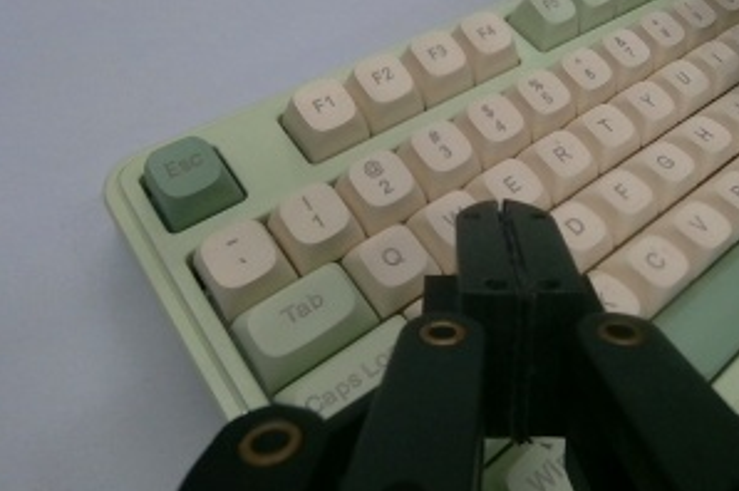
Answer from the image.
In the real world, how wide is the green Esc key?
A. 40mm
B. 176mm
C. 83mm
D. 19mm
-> D
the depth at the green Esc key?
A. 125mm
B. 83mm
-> A
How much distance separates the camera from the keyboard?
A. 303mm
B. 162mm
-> B
